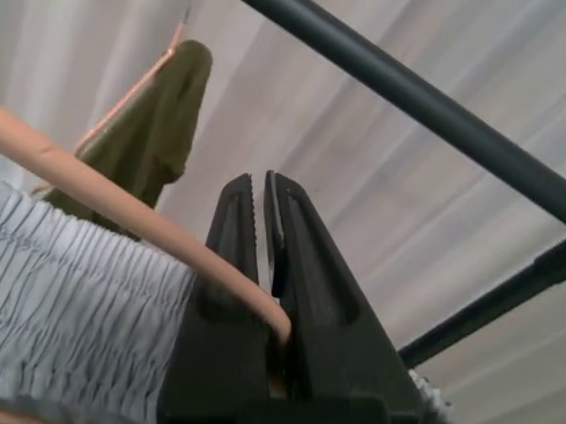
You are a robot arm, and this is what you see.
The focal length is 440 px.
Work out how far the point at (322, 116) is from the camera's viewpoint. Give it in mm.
About 979 mm from the camera.
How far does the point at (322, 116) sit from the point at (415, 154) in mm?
Estimated: 222 mm.
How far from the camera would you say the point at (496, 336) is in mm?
Estimated at 1237 mm.
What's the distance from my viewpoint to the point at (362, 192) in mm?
Depth: 1075 mm.
